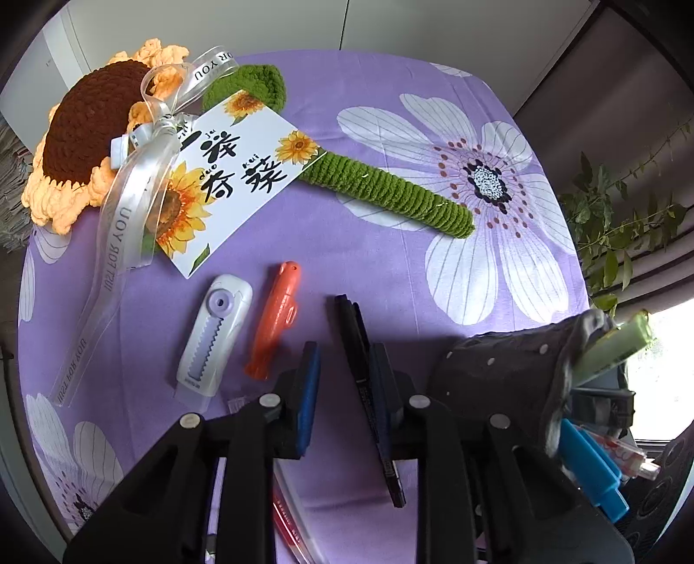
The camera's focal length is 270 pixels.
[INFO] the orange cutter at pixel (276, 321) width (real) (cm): 1.7
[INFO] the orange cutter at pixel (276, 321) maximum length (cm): 6.7
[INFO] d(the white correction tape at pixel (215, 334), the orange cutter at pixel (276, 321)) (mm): 34
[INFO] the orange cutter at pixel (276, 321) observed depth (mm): 135
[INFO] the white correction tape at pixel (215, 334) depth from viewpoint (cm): 12.5
